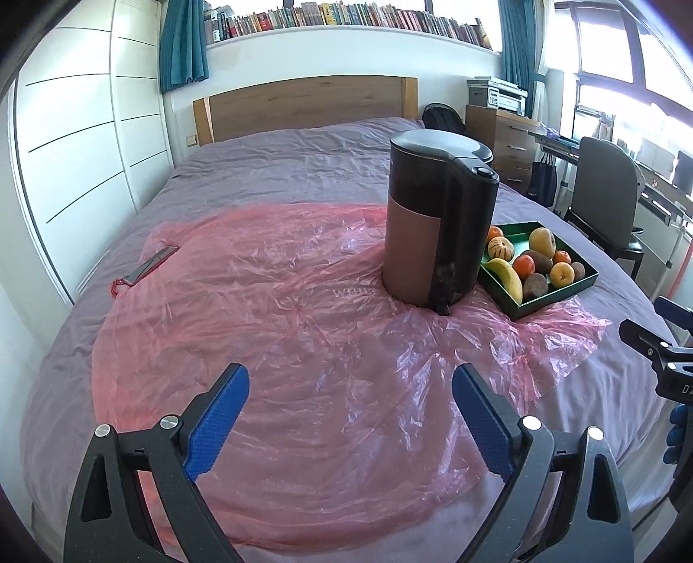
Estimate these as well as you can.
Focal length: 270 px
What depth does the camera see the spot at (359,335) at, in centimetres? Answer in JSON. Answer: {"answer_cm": 33.5}
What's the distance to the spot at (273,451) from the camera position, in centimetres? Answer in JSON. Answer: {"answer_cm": 21.9}
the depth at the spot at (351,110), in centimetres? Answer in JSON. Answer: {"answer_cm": 149.6}
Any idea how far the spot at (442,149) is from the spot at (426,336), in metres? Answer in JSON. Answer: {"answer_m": 0.223}
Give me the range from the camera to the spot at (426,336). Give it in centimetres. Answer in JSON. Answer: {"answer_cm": 32.3}
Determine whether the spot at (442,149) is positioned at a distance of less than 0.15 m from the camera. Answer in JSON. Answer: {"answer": false}
